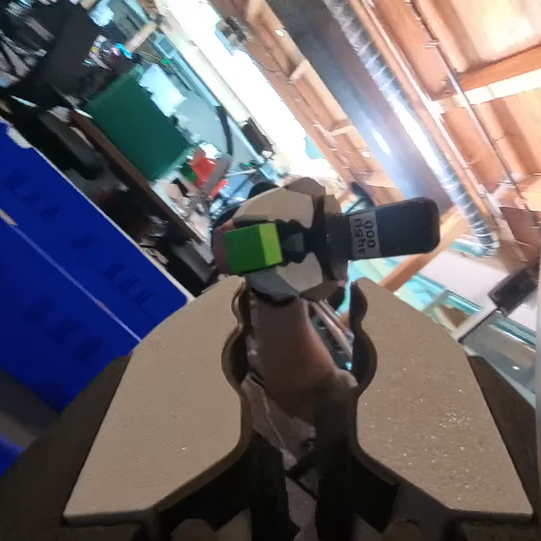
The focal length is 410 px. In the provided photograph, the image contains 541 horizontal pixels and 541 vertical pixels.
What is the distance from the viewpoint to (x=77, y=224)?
1.704 feet

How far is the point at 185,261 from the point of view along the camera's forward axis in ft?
7.220

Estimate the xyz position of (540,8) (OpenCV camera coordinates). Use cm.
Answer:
(192.9, -183.6, 297.6)

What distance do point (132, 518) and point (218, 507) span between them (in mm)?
15

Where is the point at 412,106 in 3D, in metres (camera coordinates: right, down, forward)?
(1.333, -1.494, 3.887)

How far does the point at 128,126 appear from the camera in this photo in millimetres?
1993

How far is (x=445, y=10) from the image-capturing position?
379.4 centimetres

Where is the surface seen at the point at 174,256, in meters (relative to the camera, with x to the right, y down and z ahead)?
(-0.487, -0.057, 2.195)

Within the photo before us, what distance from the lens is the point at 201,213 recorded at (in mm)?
2853

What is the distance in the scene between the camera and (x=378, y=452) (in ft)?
0.219

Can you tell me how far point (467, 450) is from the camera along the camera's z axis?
2.60 inches

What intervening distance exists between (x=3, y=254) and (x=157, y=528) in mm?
323

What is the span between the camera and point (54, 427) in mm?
77

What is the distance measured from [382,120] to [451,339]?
481.2cm

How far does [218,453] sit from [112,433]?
0.021m

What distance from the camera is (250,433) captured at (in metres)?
0.072
